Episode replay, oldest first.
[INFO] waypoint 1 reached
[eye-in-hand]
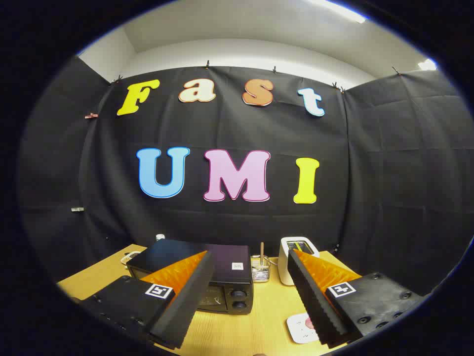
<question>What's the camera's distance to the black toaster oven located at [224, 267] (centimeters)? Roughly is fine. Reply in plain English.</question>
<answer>The depth is 34 cm.</answer>
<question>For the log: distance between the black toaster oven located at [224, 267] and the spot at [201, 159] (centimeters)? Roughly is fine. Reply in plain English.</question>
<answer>65 cm or so.</answer>
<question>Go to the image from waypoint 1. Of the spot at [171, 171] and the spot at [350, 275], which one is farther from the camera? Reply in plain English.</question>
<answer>The spot at [171, 171] sits farther back.</answer>
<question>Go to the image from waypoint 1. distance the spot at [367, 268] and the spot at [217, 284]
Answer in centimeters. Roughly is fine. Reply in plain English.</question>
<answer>About 105 cm, straight-line.</answer>
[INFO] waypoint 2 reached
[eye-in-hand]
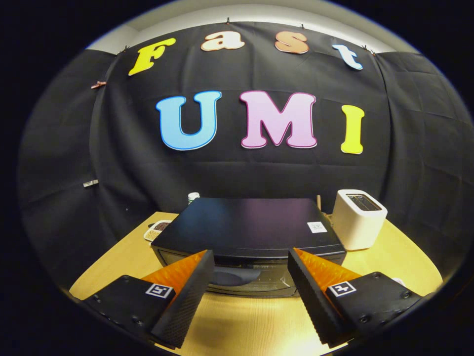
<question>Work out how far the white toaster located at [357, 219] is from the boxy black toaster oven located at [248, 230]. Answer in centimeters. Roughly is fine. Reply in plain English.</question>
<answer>About 31 cm, straight-line.</answer>
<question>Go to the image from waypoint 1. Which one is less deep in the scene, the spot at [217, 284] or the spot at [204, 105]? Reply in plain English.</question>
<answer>The spot at [217, 284] is the nearer one.</answer>
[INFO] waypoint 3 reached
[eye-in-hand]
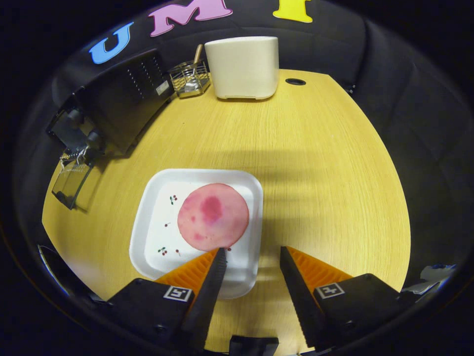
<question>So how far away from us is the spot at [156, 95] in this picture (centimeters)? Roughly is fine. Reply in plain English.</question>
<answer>Its depth is about 29 cm.</answer>
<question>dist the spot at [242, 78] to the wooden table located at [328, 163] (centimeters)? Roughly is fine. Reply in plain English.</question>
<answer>About 22 cm, straight-line.</answer>
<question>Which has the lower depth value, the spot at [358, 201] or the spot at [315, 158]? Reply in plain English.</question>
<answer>the spot at [358, 201]</answer>
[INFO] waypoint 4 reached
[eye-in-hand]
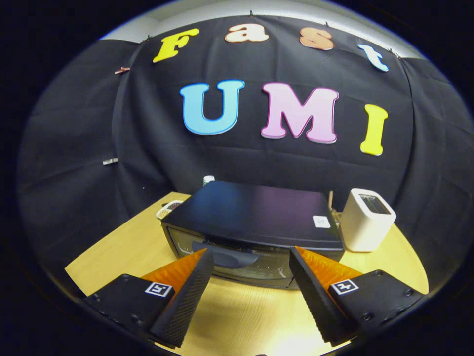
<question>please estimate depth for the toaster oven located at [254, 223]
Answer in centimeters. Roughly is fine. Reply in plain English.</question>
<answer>Estimated at 26 cm.</answer>
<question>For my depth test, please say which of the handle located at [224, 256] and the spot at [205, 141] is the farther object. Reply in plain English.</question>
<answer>Looks like the spot at [205, 141].</answer>
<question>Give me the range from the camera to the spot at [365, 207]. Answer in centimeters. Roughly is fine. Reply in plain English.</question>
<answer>About 34 cm.</answer>
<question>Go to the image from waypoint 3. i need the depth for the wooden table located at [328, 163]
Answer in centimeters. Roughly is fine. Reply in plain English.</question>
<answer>I'd estimate 19 cm.</answer>
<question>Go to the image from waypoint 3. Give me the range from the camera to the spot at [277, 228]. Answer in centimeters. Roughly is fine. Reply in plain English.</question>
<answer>The spot at [277, 228] sits about 16 cm away.</answer>
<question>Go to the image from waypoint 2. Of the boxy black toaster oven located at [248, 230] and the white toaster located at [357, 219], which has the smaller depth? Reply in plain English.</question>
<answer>The boxy black toaster oven, it seems.</answer>
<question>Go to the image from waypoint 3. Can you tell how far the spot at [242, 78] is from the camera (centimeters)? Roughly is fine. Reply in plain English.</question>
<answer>About 24 cm from the camera.</answer>
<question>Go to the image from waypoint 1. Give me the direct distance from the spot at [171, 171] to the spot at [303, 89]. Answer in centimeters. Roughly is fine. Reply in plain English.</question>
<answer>The distance is about 109 cm.</answer>
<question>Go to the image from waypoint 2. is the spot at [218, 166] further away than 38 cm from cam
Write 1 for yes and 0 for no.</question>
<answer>1</answer>
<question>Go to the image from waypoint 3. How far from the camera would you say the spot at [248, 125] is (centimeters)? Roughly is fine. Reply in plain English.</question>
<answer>25 cm or so.</answer>
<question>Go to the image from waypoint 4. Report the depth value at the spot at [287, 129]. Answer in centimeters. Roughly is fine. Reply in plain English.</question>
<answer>I'd estimate 68 cm.</answer>
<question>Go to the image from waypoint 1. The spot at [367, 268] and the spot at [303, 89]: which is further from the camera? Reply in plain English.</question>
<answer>I'd go with the spot at [303, 89].</answer>
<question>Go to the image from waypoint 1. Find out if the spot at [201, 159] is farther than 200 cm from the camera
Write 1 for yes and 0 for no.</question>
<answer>0</answer>
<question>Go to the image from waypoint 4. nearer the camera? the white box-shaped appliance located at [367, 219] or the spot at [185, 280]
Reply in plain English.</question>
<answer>I'd say the spot at [185, 280].</answer>
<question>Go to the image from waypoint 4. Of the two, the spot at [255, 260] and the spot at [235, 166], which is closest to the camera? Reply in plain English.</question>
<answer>The spot at [255, 260] sits closer.</answer>
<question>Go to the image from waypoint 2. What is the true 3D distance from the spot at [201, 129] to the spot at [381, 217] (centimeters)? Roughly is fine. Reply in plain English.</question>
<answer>I get 79 cm.</answer>
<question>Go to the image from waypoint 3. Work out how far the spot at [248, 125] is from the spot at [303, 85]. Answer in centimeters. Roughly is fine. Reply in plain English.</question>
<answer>Close to 25 cm.</answer>
